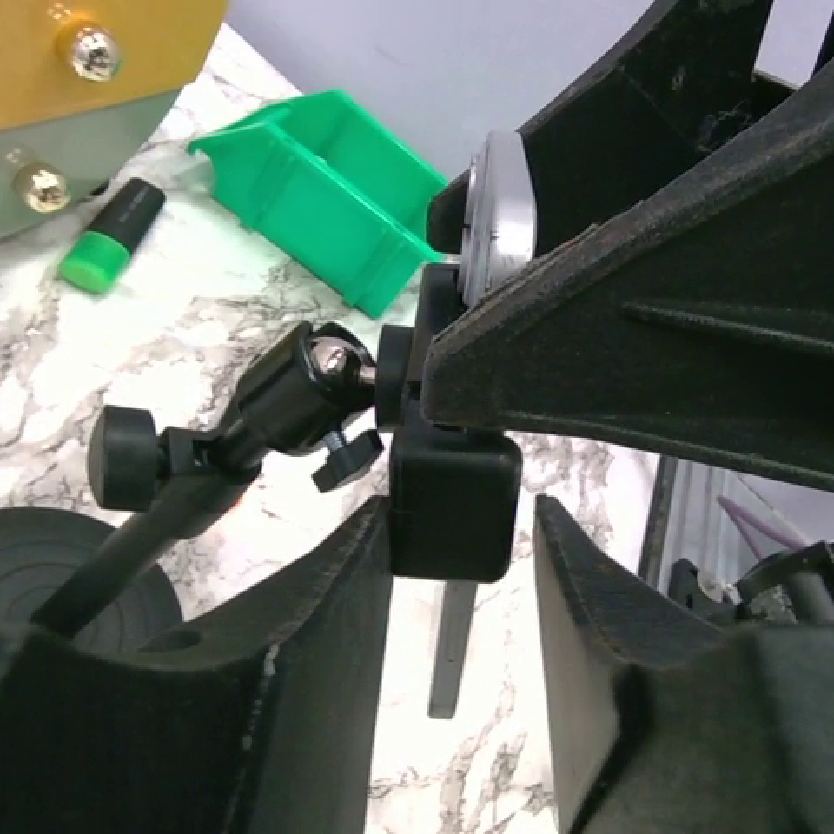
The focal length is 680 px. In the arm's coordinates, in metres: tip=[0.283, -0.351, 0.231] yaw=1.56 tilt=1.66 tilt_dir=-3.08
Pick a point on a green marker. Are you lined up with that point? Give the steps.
Green marker: at (94, 264)
Where the gripper would land, going straight down: (464, 511)
Offset right in the picture ≈ -0.130 m
Offset up in the picture ≈ 0.232 m
Picture right, in the arm's axes = (cos(yaw), sin(yaw)) = (cos(1.56), sin(1.56)) = (0.011, 1.000)
Picture up, in the arm's axes = (-sin(yaw), cos(yaw)) = (-1.000, 0.011)
Move = offset right × picture right + offset up × picture up = -0.130 × (0.011, 1.000) + 0.232 × (-1.000, 0.011) = (-0.233, -0.127) m
Target = tip + move = (0.283, -0.351) + (-0.233, -0.127) = (0.050, -0.478) m
Distance to move = √((-0.233)² + (-0.127)²) = 0.265 m
Lined up (within 0.02 m)? 0.265 ≥ 0.02, so no
